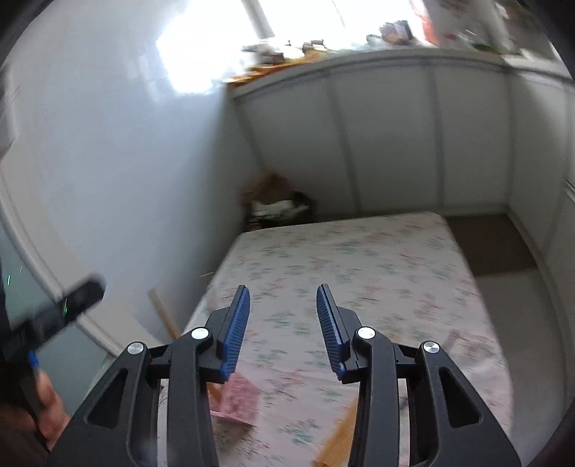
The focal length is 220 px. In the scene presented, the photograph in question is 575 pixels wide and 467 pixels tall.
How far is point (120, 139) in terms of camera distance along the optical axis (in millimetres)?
400

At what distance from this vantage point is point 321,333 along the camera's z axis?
13.95 inches

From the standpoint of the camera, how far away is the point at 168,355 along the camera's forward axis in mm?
63

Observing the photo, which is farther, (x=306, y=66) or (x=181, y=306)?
(x=306, y=66)

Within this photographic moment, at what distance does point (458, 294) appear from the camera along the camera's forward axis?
0.297 meters

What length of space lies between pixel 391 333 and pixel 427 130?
76.9 centimetres

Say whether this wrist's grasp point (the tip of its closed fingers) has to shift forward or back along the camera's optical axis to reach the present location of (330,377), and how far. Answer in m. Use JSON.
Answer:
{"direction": "forward", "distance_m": 0.157}

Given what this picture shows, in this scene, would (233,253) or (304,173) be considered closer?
(233,253)

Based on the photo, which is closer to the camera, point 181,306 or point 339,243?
point 339,243

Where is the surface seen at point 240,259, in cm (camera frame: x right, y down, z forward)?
(-11.9, 5.9, 59.2)

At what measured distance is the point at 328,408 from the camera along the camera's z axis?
0.243 m

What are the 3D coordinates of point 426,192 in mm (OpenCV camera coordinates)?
(623, -199, 813)

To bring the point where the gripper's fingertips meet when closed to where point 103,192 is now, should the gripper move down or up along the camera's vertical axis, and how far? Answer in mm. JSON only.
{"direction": "up", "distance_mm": 141}

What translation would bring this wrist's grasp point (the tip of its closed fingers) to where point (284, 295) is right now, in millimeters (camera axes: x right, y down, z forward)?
(0, 83, 321)

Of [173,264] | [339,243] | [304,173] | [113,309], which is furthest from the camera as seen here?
[304,173]

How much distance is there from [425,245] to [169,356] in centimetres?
49.7

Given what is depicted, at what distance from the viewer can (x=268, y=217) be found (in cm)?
75.4

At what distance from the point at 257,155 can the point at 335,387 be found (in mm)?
954

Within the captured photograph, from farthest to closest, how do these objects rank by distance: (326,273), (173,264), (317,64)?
(317,64)
(173,264)
(326,273)

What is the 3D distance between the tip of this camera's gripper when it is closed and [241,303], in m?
0.038

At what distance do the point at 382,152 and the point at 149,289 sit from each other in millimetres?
931

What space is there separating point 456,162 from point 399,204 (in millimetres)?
338

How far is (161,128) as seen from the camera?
1.698 feet

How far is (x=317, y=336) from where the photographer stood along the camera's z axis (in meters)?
0.353

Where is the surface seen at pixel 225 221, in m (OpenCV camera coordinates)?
(-0.211, -0.060, 0.781)

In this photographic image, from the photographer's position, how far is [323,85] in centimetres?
68.6

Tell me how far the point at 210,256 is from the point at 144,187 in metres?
0.316
